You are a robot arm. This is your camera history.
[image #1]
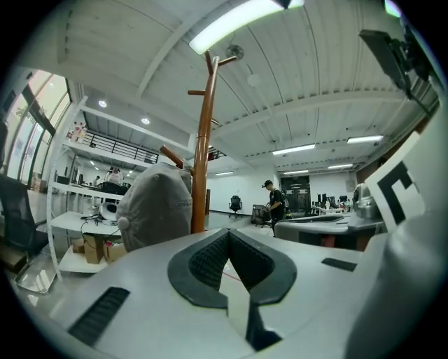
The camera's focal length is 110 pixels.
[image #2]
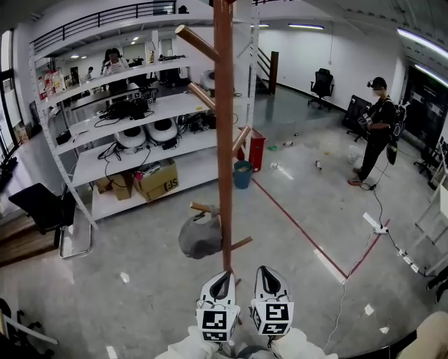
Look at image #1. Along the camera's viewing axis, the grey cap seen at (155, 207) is 13 centimetres out.
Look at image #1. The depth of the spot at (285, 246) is 6 centimetres.
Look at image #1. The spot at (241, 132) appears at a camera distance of 269 centimetres.
